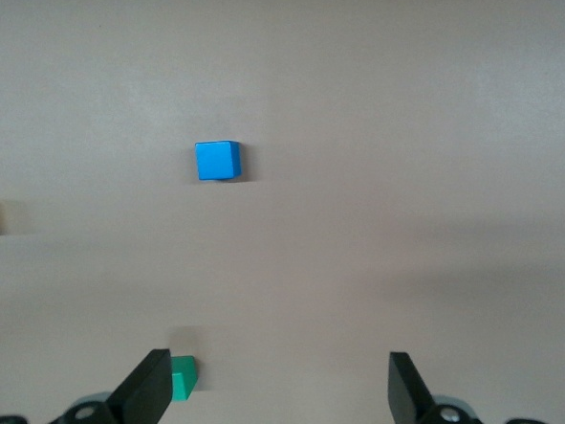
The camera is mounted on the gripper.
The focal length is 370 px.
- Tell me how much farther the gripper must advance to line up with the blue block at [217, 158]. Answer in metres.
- 0.342 metres forward.
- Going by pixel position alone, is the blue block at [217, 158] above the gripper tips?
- Yes.
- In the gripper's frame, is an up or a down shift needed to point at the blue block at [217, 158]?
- You'd move up.
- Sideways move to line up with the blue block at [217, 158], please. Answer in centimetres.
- Maybe 10.6 centimetres left.
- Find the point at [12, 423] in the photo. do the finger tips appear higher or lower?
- In the photo, the finger tips appear higher than the point at [12, 423].
